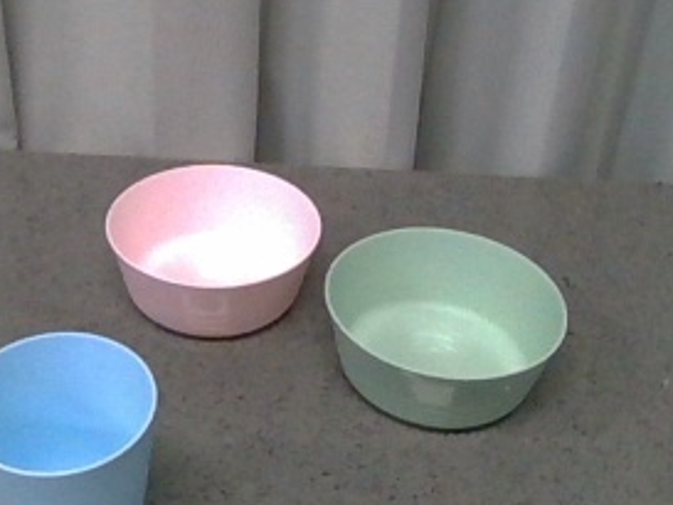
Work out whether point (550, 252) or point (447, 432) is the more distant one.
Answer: Point (550, 252)
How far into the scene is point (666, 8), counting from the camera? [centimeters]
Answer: ~69.1 cm
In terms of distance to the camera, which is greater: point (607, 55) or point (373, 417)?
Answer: Point (607, 55)
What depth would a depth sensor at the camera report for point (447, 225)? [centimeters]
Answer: ~64.9 cm
